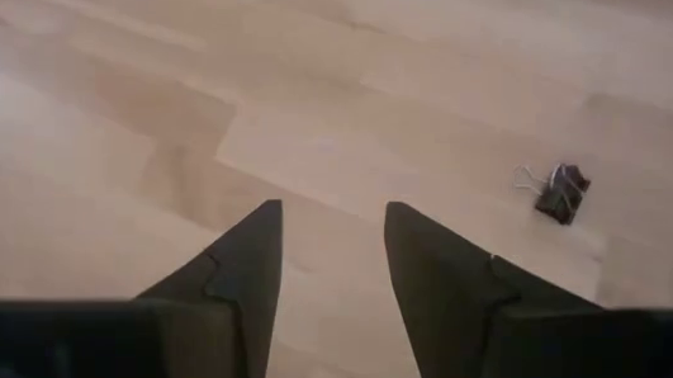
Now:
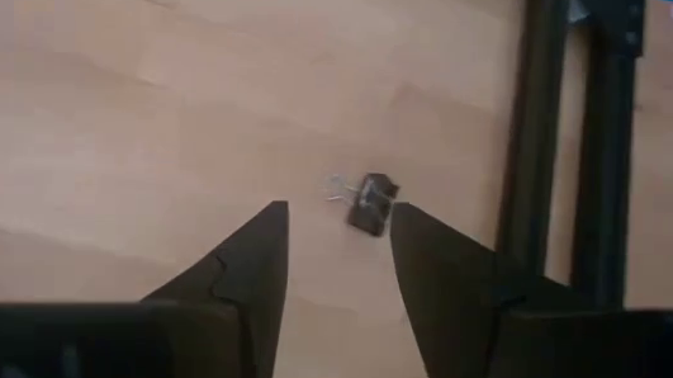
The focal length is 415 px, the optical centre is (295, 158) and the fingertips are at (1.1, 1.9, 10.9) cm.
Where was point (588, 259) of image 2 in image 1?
out of view
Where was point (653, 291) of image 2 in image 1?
out of view
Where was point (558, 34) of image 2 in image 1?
out of view
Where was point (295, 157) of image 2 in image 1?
[488, 152]
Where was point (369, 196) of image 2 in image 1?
[558, 187]
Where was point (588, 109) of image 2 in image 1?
out of view
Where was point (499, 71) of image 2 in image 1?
out of view
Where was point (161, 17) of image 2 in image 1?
[385, 42]
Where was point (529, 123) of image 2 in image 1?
out of view
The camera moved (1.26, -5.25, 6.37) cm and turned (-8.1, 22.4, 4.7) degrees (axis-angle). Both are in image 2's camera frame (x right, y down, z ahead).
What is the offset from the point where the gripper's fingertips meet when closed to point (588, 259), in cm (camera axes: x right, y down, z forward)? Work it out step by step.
Match in image 1: out of view, so can't triangulate
Depth ~ 24.6 cm
Right of the camera ~ 17.6 cm
Down from the camera ~ 6.1 cm
From the fingertips = (right, down, depth) - fingertips = (17.6, 6.1, 24.6) - (1.1, 1.9, 10.9) = (16.5, 4.2, 13.7) cm
Would the fingertips close on that exact spot? no
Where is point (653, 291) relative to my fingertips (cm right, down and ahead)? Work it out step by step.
Match in image 1: out of view, so can't triangulate
Depth ~ 25.2 cm
Right of the camera ~ 22.1 cm
Down from the camera ~ 8.2 cm
From the fingertips = (right, down, depth) - fingertips = (22.1, 8.2, 25.2) - (1.1, 1.9, 10.9) = (21.0, 6.3, 14.3) cm
Would the fingertips close on that exact spot? no
